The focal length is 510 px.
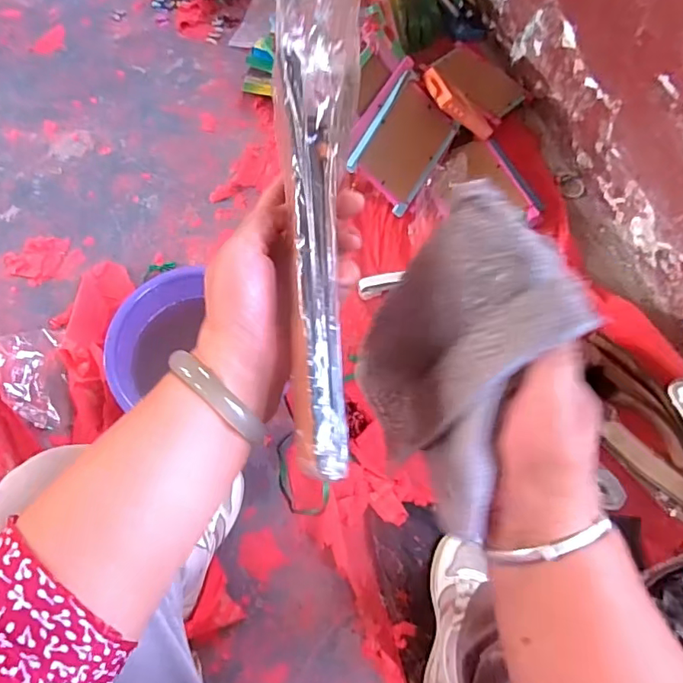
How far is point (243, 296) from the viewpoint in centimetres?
28.5

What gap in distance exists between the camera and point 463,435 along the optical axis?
288mm

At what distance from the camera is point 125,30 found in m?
1.224

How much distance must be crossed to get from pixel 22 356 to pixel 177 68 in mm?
826

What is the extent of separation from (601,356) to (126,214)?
921 mm

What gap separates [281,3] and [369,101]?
52.7 cm

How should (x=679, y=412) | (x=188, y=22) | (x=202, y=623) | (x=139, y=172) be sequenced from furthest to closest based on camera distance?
(x=188, y=22) → (x=139, y=172) → (x=679, y=412) → (x=202, y=623)

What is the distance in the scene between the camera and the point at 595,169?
114.1 centimetres

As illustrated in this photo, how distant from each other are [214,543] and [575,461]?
56.4cm

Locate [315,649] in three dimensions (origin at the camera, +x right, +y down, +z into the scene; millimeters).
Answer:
(-44, 439, 727)

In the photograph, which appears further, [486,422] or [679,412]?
[679,412]

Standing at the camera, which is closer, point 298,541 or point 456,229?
point 456,229

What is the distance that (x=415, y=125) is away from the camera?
1.053 meters

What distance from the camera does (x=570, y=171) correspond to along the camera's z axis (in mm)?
1189

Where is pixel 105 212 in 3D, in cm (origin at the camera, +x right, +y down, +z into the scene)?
(-48.8, -26.4, 98.7)

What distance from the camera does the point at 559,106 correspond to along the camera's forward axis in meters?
1.193

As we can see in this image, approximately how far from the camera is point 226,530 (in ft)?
2.375

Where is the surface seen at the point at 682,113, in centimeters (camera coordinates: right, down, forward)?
(53.4, -36.7, 95.3)

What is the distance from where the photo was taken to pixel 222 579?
0.726 meters

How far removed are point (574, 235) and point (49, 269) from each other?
1.026m

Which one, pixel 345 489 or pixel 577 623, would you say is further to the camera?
pixel 345 489

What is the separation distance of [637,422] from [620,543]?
0.737m

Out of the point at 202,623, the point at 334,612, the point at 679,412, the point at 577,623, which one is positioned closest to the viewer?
the point at 577,623
